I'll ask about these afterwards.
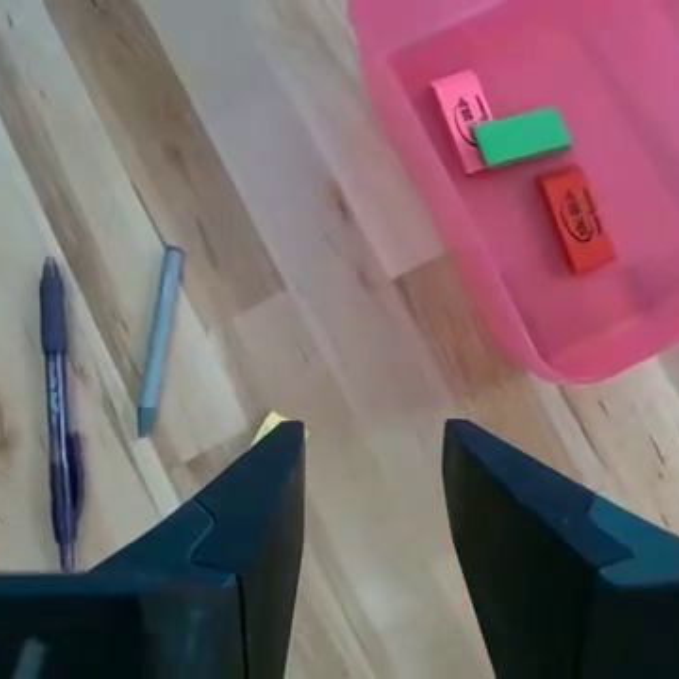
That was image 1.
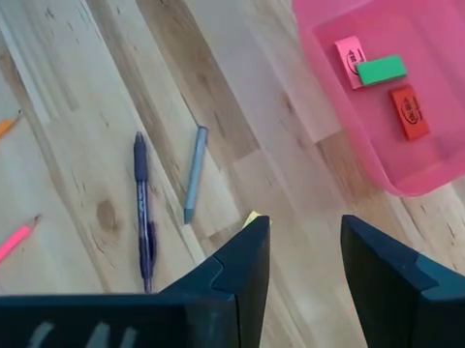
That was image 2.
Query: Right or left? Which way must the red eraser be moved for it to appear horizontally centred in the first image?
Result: left
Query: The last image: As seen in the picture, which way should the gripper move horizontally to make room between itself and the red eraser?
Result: left
